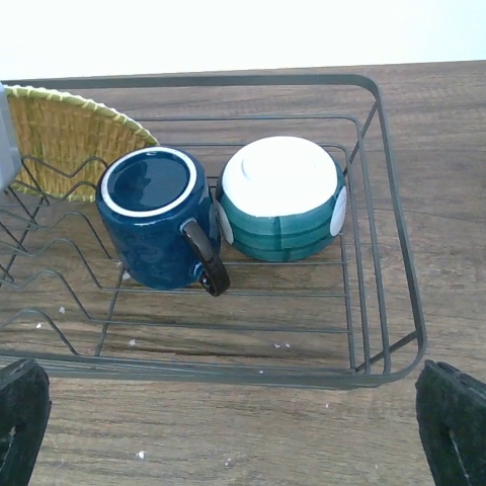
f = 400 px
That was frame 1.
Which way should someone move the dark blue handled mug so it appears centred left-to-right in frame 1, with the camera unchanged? right
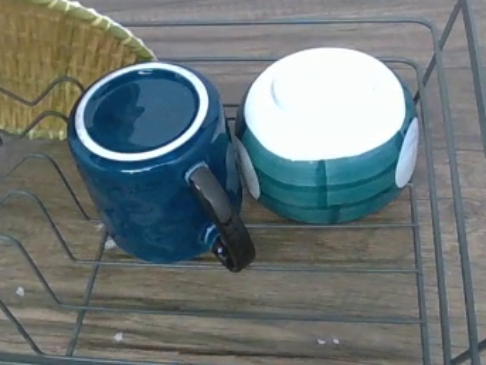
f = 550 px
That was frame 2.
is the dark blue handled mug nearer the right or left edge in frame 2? left
